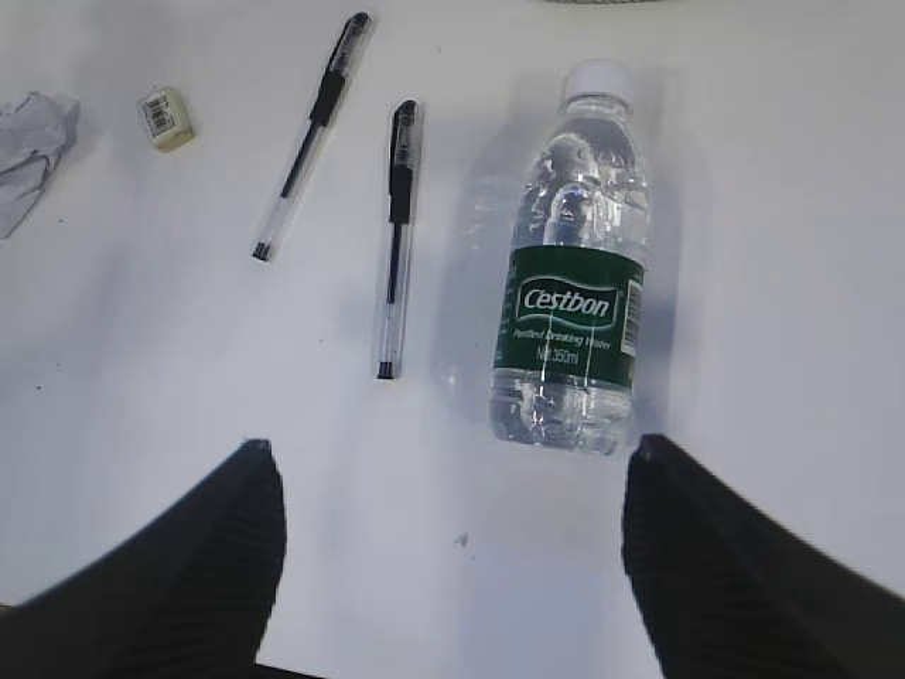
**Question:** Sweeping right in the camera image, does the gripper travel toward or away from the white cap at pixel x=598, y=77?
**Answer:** toward

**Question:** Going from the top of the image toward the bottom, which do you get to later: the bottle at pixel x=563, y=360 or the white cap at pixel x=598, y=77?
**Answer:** the bottle

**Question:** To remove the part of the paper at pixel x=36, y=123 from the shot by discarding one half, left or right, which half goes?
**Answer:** left

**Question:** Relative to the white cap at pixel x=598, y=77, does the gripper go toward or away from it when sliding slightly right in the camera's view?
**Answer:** toward

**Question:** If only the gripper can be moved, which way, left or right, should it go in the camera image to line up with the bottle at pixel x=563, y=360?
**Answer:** right

